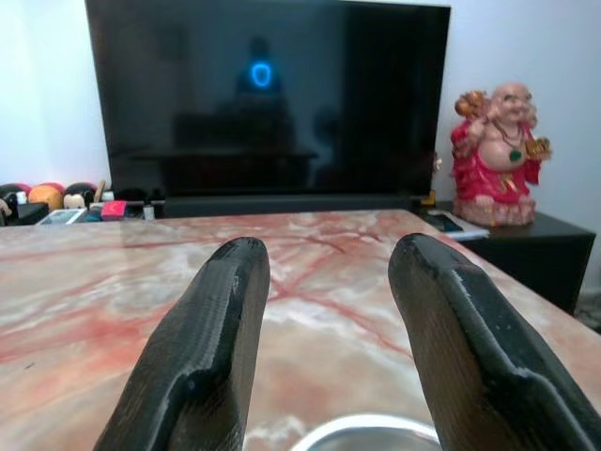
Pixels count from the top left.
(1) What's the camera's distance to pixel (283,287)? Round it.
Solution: roughly 0.5 metres
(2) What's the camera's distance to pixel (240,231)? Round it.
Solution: roughly 0.7 metres
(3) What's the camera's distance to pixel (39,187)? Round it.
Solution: roughly 1.3 metres
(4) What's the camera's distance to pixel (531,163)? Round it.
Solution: roughly 1.3 metres
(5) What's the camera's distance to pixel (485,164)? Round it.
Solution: roughly 1.3 metres
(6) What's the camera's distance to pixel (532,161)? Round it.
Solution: roughly 1.3 metres
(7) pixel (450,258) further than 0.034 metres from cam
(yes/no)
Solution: yes
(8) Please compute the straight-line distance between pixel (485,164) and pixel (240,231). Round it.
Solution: roughly 0.9 metres
